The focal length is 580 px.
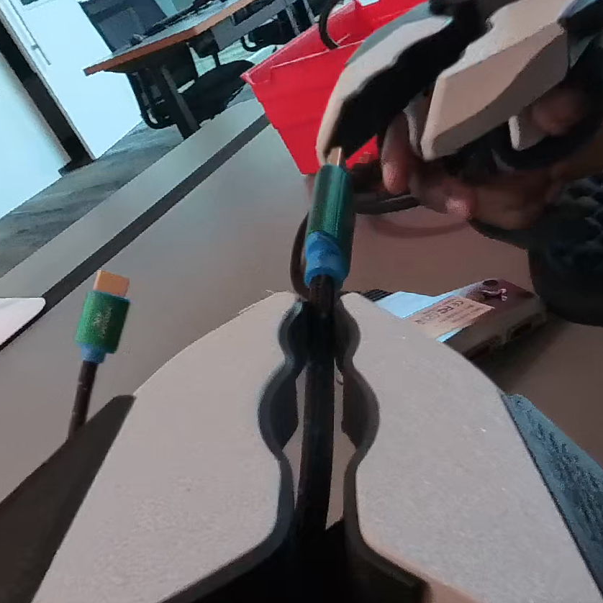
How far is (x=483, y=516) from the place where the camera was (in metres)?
0.072

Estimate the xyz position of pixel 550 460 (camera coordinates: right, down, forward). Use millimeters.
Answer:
(36, 23, 79)

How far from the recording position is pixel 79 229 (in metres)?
0.740

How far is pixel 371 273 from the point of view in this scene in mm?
370

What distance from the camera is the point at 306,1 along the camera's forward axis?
349.5 centimetres

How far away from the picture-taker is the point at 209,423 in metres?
0.089

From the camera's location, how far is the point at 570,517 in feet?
0.232

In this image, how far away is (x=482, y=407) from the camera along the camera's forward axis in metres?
0.090

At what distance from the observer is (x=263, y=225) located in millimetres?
509

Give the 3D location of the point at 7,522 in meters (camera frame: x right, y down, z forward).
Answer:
(-0.037, 0.029, 0.073)

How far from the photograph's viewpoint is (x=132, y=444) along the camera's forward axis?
0.280ft
